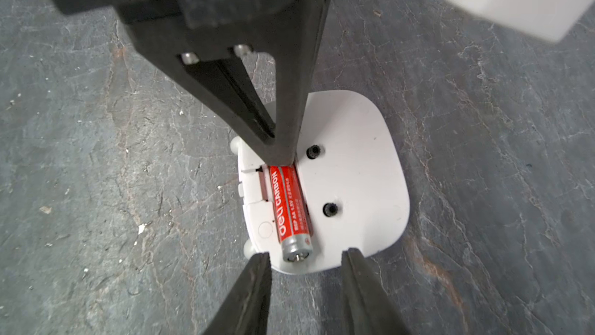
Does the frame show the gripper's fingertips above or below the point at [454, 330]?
above
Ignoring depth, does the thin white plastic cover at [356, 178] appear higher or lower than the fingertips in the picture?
higher
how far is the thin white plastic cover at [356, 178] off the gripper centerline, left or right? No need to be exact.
1 in right
